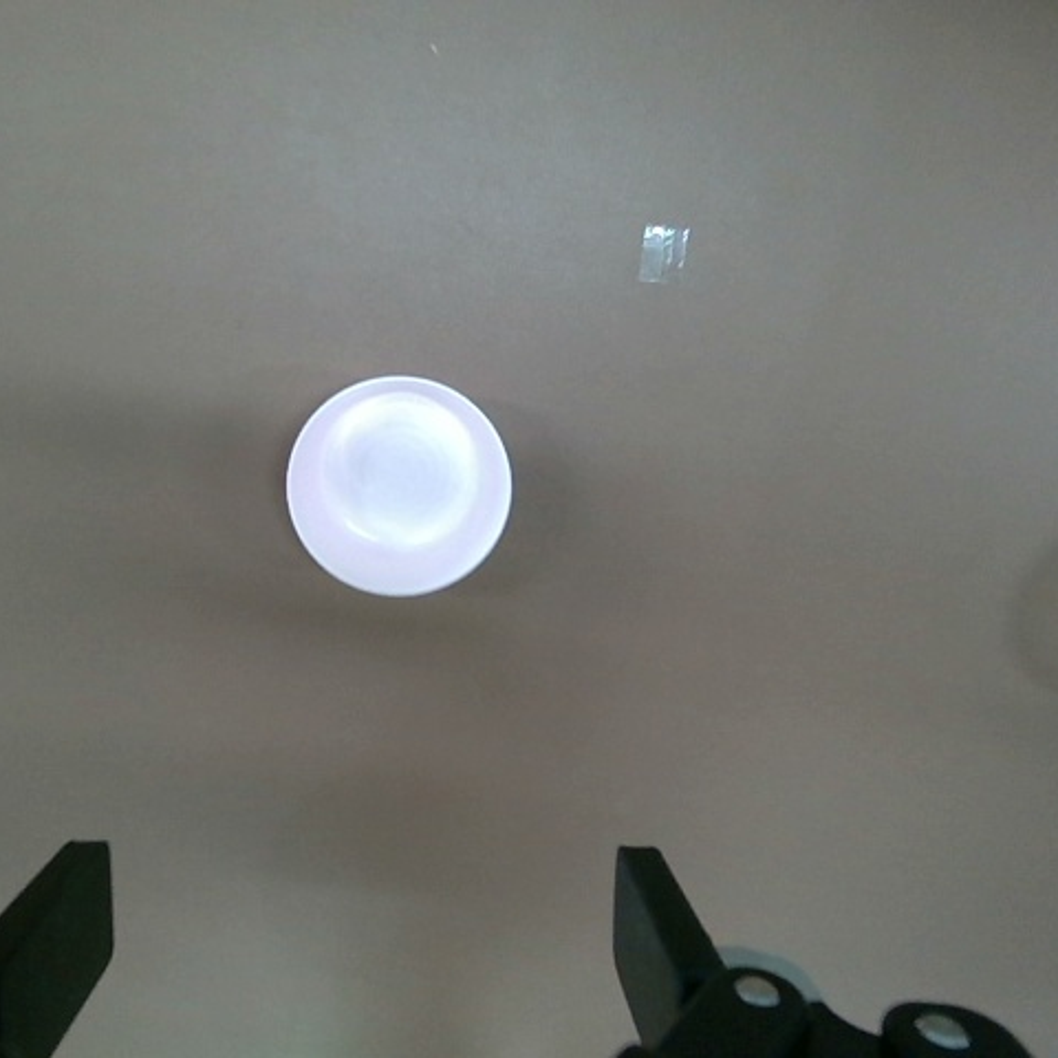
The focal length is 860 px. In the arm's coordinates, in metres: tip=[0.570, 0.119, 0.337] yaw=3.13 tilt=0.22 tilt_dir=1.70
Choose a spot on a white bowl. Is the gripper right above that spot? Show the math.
White bowl: at (397, 472)
Where the gripper would land: (384, 464)
Error right in the image ≈ 0.008 m
Error up in the image ≈ -0.005 m
Image right, in the arm's axes = (cos(yaw), sin(yaw)) = (cos(3.13), sin(3.13)) = (-1.000, 0.012)
Image up, in the arm's axes = (-sin(yaw), cos(yaw)) = (-0.012, -1.000)
Move = error right · image right + error up · image up = 0.008 · (-1.000, 0.012) + (-0.005) · (-0.012, -1.000) = (-0.008, 0.005) m
Target = tip + move = (0.570, 0.119) + (-0.008, 0.005) = (0.562, 0.124) m
Distance to move = √((-0.008)² + 0.005²) = 0.009 m
Lined up (within 0.02 m)? 0.009 < 0.02, so yes
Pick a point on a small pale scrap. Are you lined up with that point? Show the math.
Small pale scrap: at (666, 243)
Where the gripper would land: (384, 464)
Error right in the image ≈ 0.160 m
Error up in the image ≈ 0.120 m
Image right, in the arm's axes = (cos(yaw), sin(yaw)) = (cos(3.13), sin(3.13)) = (-1.000, 0.012)
Image up, in the arm's axes = (-sin(yaw), cos(yaw)) = (-0.012, -1.000)
Move = error right · image right + error up · image up = 0.160 · (-1.000, 0.012) + 0.120 · (-0.012, -1.000) = (-0.161, -0.118) m
Target = tip + move = (0.570, 0.119) + (-0.161, -0.118) = (0.409, 0.001) m
Distance to move = √((-0.161)² + (-0.118)²) = 0.200 m
Lined up (within 0.02 m)? 0.200 ≥ 0.02, so no
